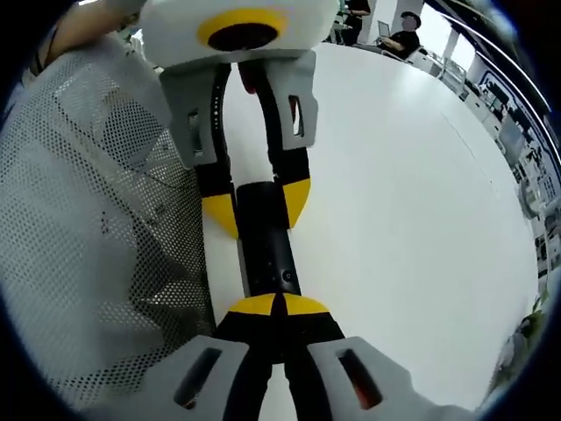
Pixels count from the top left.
Could you check which is nearer to the camera, the spot at pixel column 280, row 58 or the remote at column 267, row 250? The spot at pixel column 280, row 58
From the camera, how far is the spot at pixel column 176, row 78 (centimeters)? Round it. Don't use digits. Seven centimetres
Who's farther from the camera here, the spot at pixel column 237, row 181 or the spot at pixel column 298, row 313? The spot at pixel column 237, row 181
Guess how far the spot at pixel column 236, row 126 is from the lens. (in centimeters) Round it. Don't use digits. Twenty-two centimetres
Can you tell how far the spot at pixel column 321, row 155 is from the camera (centimeters)? Round it. Don't use digits. Twenty centimetres
Tell me the distance from the viewpoint to the spot at pixel column 223, row 140. (in centimeters) Round it. Don't use digits. Eleven centimetres
